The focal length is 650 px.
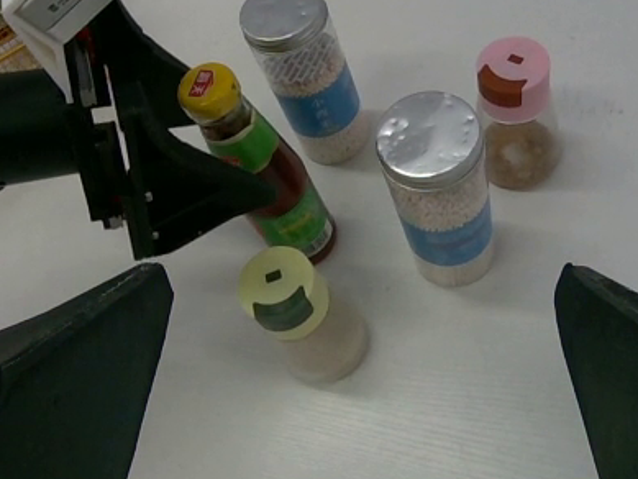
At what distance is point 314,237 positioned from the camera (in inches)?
18.20

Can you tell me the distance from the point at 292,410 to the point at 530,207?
22.0 cm

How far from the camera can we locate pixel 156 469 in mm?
456

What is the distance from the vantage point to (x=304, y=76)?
1.417 ft

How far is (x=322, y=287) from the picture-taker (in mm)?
381

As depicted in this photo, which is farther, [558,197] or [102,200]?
[558,197]

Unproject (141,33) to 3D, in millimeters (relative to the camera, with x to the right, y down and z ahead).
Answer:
(-96, -111, 347)

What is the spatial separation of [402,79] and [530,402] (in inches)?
11.17

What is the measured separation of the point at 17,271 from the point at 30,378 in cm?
52.0

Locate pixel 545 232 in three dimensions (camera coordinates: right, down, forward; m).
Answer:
(0.160, -0.005, 0.449)

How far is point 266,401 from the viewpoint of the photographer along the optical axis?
455mm

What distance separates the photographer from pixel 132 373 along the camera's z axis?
13.3 cm

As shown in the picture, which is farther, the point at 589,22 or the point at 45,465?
the point at 589,22

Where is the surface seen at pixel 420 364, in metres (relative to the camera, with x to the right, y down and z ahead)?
(0.068, 0.083, 0.435)

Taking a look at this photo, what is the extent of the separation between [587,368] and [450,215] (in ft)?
0.79

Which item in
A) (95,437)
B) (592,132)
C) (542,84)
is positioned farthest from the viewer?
(592,132)

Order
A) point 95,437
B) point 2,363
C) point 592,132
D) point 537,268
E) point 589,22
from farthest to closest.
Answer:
point 589,22
point 592,132
point 537,268
point 95,437
point 2,363

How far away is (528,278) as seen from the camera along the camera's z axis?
43.8cm

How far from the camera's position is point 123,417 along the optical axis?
0.13 meters

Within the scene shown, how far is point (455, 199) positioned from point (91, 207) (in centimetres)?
18.7

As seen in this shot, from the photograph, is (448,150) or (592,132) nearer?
(448,150)

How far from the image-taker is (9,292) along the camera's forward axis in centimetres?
56.0

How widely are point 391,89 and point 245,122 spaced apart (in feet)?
0.71
